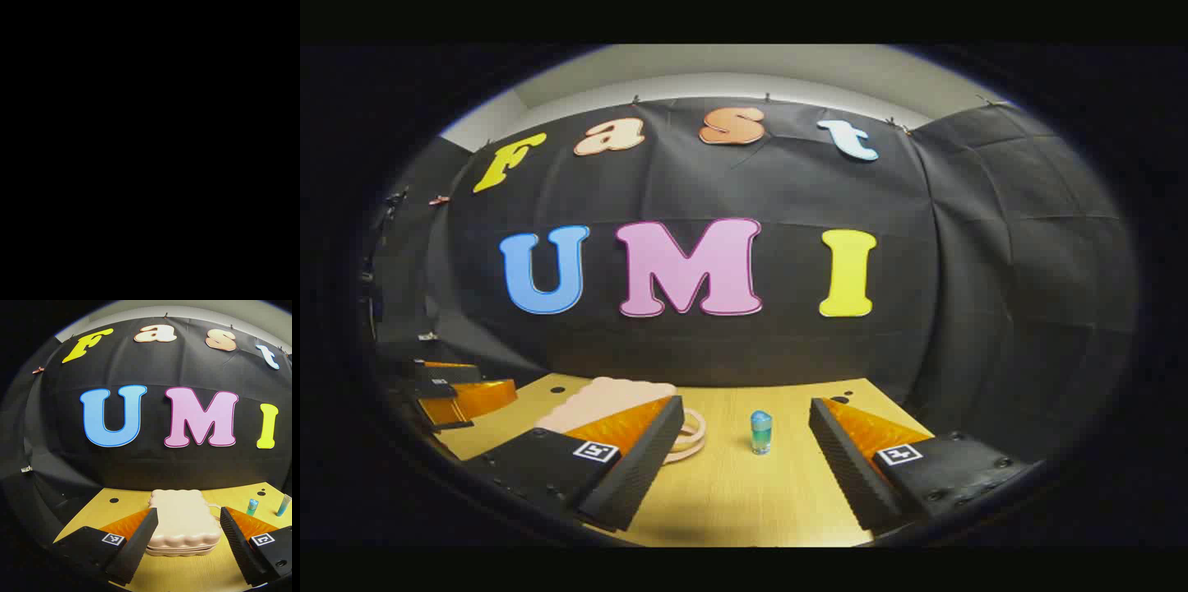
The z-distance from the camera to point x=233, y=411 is 20.4 inches.
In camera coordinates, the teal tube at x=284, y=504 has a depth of 9.7 inches.
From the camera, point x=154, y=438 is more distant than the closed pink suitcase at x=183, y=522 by 11.7 inches.
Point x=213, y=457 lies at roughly 23.1 inches from the camera.
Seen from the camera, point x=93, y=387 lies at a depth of 23.8 inches.
